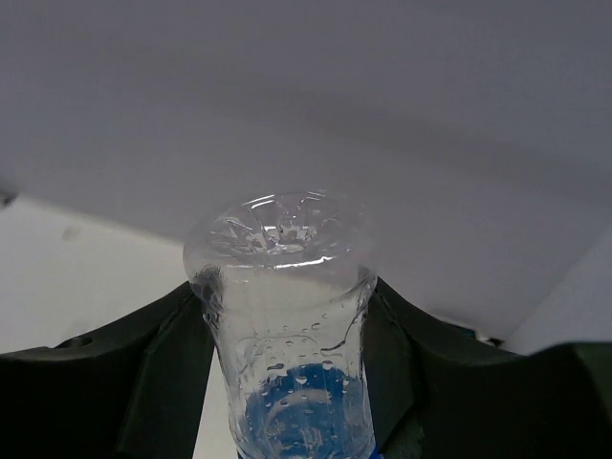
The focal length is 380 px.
What distance is pixel column 133, row 148 from the camera at? (in m)
0.670
What distance is pixel column 273, row 182 from the camera at? (in m)
0.649
What distance is pixel column 586, row 92 from the camera at? (in m)
0.460
What distance is pixel column 154, row 419 from the camera at? (in m)
0.082
What distance is pixel column 590, row 226 from the camera at? (in m)
0.566
What distance is pixel column 384, row 37 from the camera at? (in m)
0.474
What's the z-distance of pixel column 203, row 104 from the camera? (in m)
0.587
Between pixel column 133, row 148 and pixel column 384, row 37, what's the distance? (in m)
0.465
